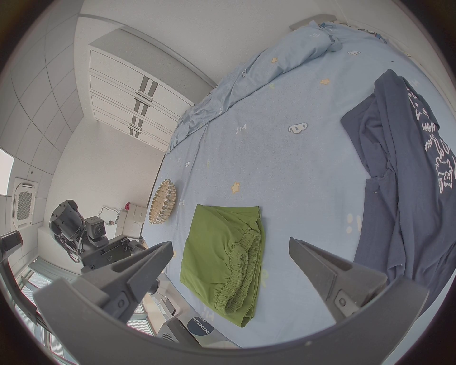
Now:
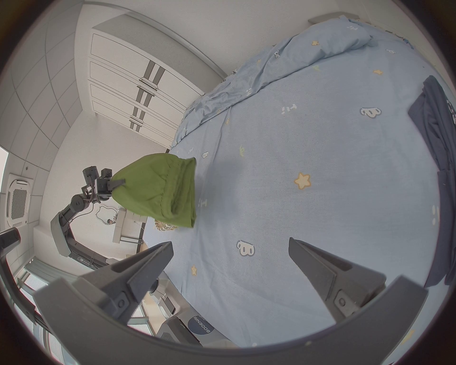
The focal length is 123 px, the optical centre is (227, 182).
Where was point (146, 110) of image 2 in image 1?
[143, 119]
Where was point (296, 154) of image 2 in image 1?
[236, 168]
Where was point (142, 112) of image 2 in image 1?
[140, 120]
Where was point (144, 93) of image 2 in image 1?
[141, 104]
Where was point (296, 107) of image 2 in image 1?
[246, 127]
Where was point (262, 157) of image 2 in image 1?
[218, 169]
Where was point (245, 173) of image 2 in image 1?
[207, 180]
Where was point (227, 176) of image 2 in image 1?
[197, 182]
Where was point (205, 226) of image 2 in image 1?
[182, 219]
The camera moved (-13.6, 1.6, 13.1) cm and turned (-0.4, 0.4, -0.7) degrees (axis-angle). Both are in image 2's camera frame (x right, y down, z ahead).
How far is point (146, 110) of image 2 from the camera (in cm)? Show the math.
In image 1: (143, 119)
Lens distortion: too large to triangulate
Estimated depth ≈ 136.2 cm
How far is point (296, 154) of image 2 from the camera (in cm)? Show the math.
In image 1: (236, 168)
Lens distortion: too large to triangulate
Estimated depth ≈ 26.1 cm
